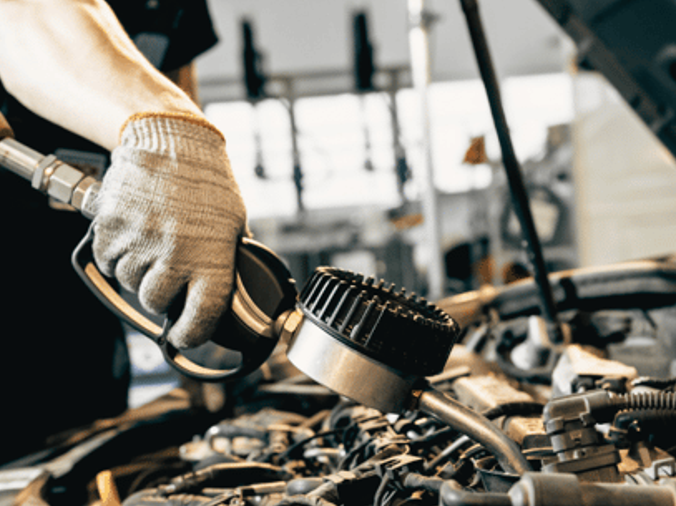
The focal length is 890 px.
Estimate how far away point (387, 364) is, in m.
0.514
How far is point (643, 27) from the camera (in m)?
0.777
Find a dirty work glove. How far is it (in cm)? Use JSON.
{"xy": [171, 219], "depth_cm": 55.8}
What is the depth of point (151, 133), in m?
0.563
